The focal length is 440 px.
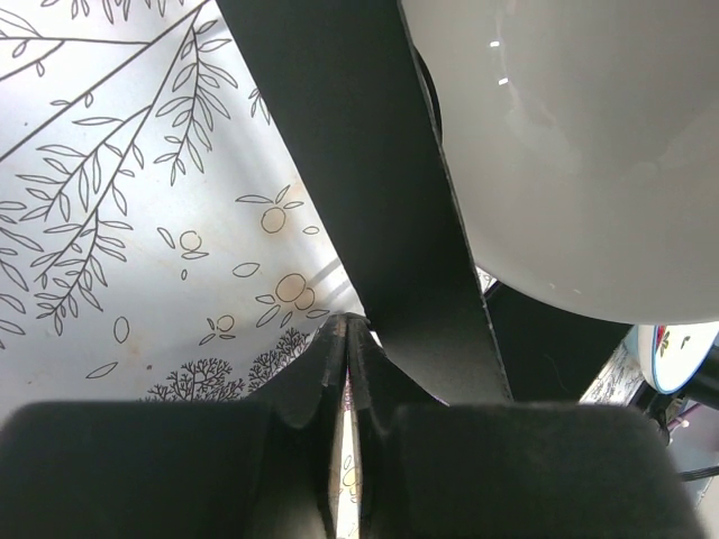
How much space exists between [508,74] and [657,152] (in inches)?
1.97

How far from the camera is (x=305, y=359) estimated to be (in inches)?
4.06

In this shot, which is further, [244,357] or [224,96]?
[244,357]

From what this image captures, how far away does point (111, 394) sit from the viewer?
122mm

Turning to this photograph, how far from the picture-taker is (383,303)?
128mm

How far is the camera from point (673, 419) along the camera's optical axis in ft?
1.605

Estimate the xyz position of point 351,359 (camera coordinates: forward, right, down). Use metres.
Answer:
(0.108, 0.000, 0.021)

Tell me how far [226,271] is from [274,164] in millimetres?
36

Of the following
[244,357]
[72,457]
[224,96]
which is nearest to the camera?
[72,457]

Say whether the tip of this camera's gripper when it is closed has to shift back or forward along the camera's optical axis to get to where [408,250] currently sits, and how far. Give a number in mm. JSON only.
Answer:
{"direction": "back", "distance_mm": 44}

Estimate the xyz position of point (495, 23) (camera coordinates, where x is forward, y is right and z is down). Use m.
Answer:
(0.135, 0.045, -0.078)

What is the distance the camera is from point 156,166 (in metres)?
0.115

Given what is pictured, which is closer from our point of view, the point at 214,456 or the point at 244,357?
the point at 214,456

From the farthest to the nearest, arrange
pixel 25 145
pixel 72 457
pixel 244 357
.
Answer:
pixel 244 357
pixel 25 145
pixel 72 457

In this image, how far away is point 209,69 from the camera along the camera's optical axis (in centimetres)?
11.6

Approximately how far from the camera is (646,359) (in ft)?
1.063

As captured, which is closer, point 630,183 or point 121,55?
point 121,55

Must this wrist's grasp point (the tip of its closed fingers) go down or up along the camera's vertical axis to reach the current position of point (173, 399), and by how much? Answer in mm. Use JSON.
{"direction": "down", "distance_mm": 20}

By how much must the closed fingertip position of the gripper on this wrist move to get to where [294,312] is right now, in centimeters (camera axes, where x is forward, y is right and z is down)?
(0.3, -1.8, -0.5)

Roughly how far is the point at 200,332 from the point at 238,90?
7.1cm

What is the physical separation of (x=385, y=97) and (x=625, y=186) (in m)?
0.089

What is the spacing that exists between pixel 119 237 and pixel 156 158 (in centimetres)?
2.3

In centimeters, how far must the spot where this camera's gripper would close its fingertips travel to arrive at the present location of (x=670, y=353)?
35.6

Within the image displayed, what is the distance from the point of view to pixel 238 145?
0.414ft

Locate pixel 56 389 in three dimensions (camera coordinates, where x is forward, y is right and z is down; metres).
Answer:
(0.113, -0.076, 0.030)

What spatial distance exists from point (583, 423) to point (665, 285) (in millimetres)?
109

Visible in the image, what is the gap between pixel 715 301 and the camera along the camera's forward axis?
110mm
